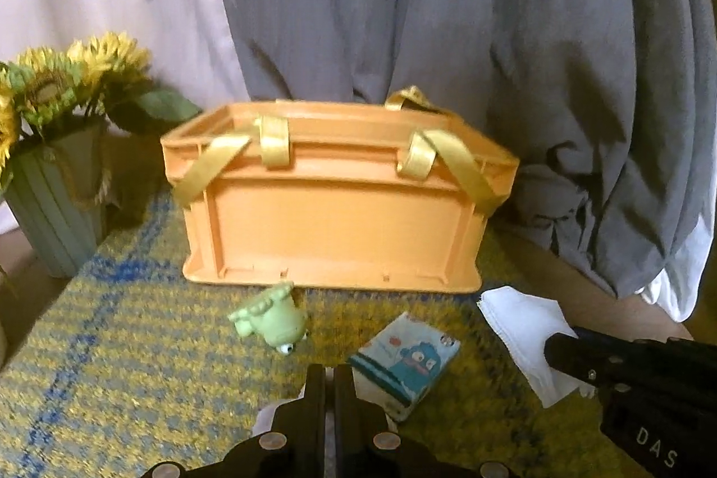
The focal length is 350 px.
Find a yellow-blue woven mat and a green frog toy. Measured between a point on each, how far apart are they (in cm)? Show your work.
Yellow-blue woven mat: pixel (107, 410), depth ≈ 19.6 cm
Green frog toy: pixel (275, 326), depth ≈ 24.5 cm
Offset across the image ≈ 13.2 cm
Depth offset = 24.5 - 19.6 = 4.9 cm
Straight-line distance = √(offset across the image² + depth offset²) = √(13.2² + 4.9²) = 14.1 cm
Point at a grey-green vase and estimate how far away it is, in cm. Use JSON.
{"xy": [56, 214], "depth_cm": 26.8}
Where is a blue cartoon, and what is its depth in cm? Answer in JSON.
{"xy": [405, 364], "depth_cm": 21.8}
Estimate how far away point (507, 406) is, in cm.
22.0
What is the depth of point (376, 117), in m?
0.37
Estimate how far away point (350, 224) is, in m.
0.28
